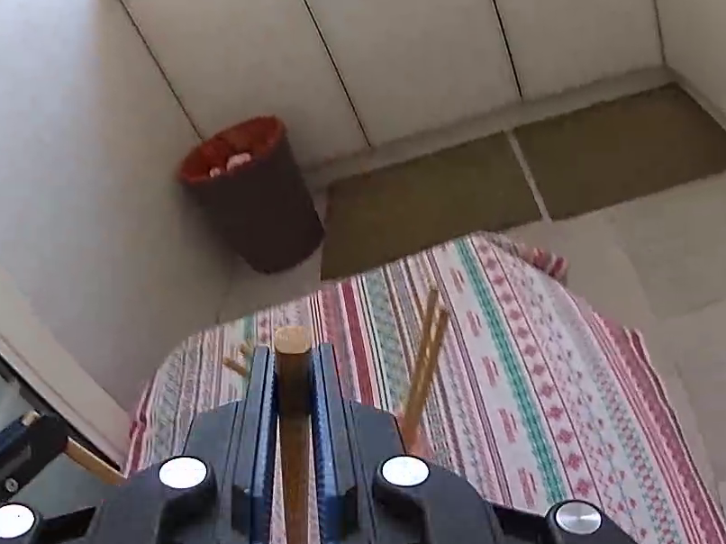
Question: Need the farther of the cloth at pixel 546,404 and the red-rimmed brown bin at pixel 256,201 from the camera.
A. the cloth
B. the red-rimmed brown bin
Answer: B

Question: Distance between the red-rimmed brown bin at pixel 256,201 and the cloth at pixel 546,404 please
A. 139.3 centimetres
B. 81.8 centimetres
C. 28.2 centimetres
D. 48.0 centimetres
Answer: B

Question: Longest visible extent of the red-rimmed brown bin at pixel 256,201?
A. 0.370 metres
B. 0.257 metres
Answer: A

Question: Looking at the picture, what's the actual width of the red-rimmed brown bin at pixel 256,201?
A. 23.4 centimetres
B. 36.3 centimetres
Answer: A

